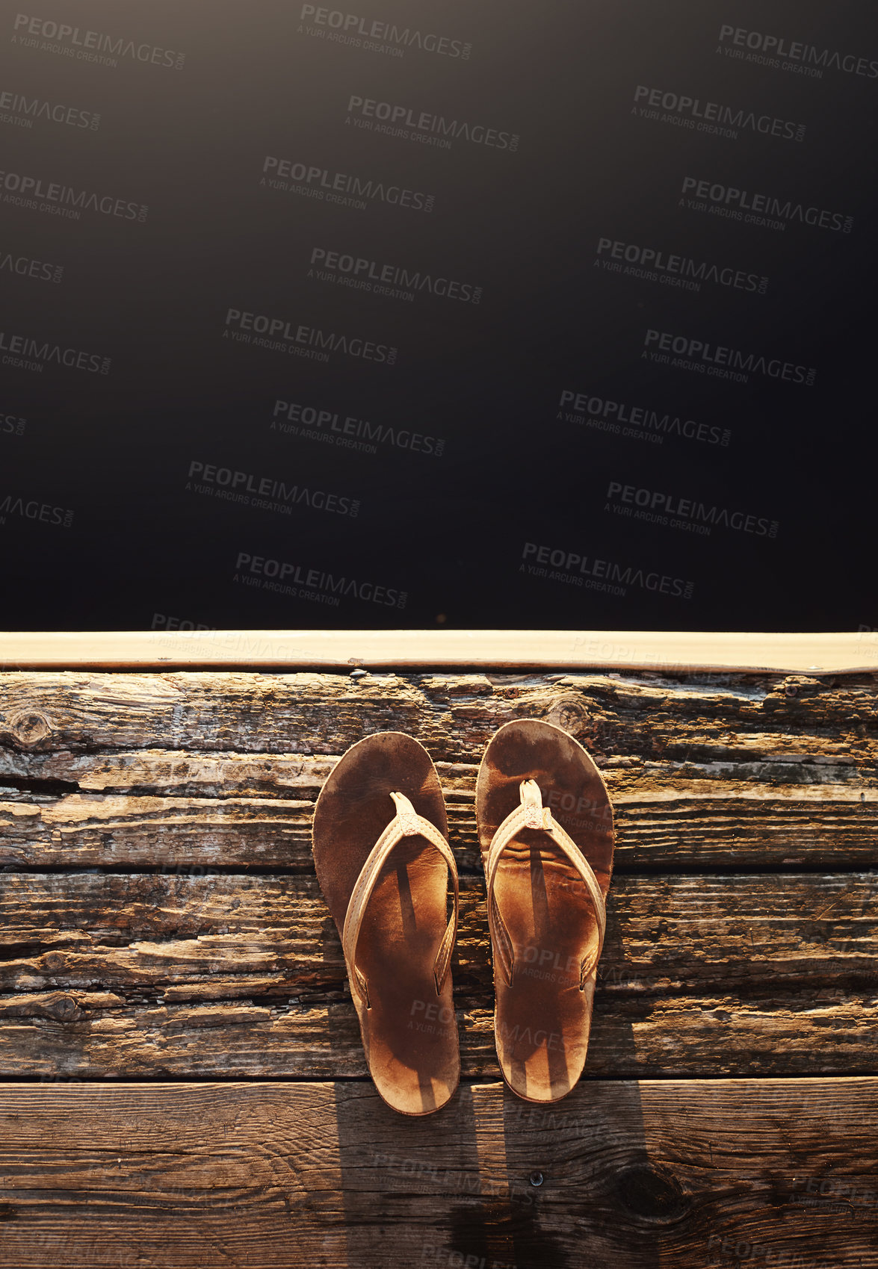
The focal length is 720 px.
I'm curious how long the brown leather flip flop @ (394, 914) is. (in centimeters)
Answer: In the real world, the longest dimension of the brown leather flip flop @ (394, 914) is about 28.2 centimeters.
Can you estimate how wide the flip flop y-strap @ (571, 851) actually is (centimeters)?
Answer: The flip flop y-strap @ (571, 851) is roughly 7.4 centimeters across.
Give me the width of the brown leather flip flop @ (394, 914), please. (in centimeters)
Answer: In reality, the brown leather flip flop @ (394, 914) is 8.8 centimeters wide.
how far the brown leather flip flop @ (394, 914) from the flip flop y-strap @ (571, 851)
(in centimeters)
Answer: The distance of the brown leather flip flop @ (394, 914) from the flip flop y-strap @ (571, 851) is about 14.6 centimeters.
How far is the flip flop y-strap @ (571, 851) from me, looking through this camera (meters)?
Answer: From the lens, the flip flop y-strap @ (571, 851) is about 0.496 meters away.
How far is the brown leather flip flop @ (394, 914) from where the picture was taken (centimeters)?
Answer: The camera sees the brown leather flip flop @ (394, 914) at a depth of 54.0 centimeters.
